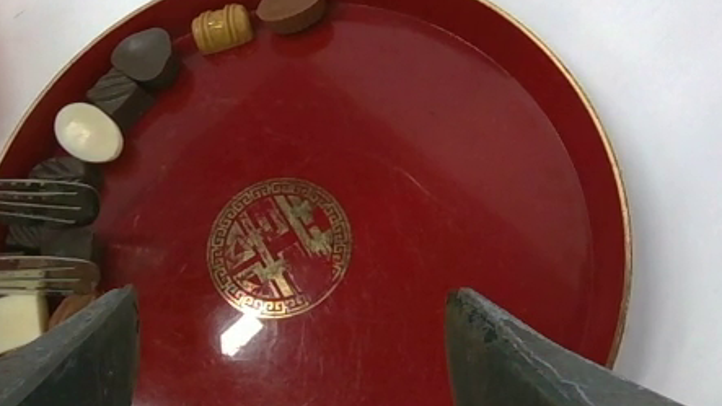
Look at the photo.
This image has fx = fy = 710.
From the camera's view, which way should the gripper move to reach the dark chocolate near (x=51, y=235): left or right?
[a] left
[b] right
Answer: [a]
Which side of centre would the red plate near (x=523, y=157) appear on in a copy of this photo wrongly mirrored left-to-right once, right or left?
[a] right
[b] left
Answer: [b]
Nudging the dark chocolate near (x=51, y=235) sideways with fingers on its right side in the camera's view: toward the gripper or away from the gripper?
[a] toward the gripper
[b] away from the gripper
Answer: [b]
